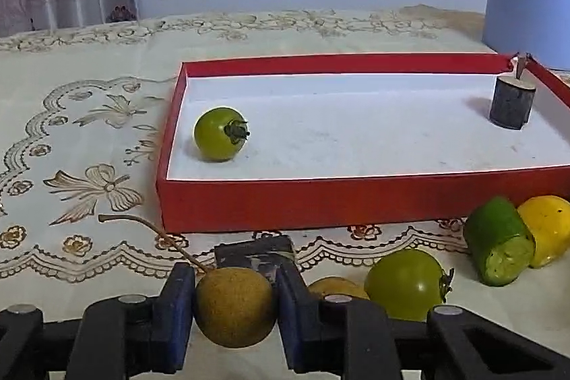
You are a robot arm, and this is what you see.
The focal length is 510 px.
Question: If you read the image row by row starting at the bottom edge, which of the small tan fruit at column 236, row 300 or the blue kettle comes up first?
Answer: the small tan fruit

Question: If this photo were printed on thin paper, held up to a light and viewed from the back, on which side would the blue kettle be: right or left?
Answer: left

Question: Would the blue kettle have to move rightward in the image to sit directly above or below the green tomato at column 222, row 133?
Answer: no

Question: Does the small tan fruit at column 236, row 300 fail to be farther from the lens than the green tomato at column 222, row 133?
Answer: yes

